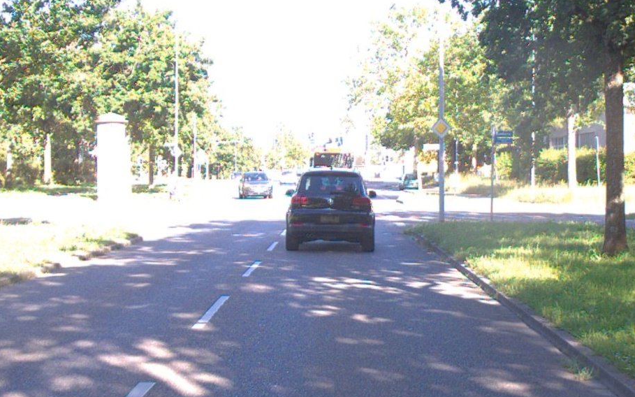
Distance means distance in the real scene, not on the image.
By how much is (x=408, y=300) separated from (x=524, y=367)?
4955 millimetres

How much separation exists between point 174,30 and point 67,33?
37.6 metres

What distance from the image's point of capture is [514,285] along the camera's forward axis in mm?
14540

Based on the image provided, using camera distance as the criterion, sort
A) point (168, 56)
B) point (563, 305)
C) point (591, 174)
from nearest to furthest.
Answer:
point (563, 305), point (168, 56), point (591, 174)

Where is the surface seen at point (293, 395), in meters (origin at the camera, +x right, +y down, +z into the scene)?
(-0.17, 1.34, 8.10)

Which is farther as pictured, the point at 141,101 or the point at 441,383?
the point at 141,101

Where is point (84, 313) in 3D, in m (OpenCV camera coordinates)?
(-2.67, 1.26, 13.14)

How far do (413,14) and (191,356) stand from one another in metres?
54.2

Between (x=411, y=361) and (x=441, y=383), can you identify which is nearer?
(x=441, y=383)

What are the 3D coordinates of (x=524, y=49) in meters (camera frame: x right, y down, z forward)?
(3.38, -2.30, 18.21)

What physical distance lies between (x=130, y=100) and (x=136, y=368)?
51885 millimetres

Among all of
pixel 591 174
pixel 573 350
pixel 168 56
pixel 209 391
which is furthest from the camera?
pixel 591 174

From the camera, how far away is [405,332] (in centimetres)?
1120

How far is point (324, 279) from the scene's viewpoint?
17.1 meters

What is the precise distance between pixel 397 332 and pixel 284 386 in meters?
2.95

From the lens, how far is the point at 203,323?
39.0 ft

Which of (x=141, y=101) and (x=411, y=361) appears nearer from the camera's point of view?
(x=411, y=361)

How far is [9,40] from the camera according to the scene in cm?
3191

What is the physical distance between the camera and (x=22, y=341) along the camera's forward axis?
1099cm

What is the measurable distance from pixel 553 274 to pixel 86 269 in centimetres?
861

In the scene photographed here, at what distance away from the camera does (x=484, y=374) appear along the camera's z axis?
893 cm

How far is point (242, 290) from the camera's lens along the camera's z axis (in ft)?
50.1

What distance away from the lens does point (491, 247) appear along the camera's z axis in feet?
68.9
